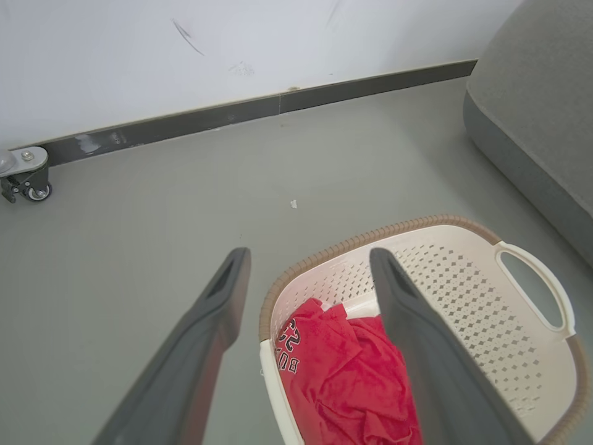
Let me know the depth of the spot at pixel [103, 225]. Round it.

47 centimeters

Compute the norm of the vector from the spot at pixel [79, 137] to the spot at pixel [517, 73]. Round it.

72 centimeters

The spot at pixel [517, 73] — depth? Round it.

44 centimeters

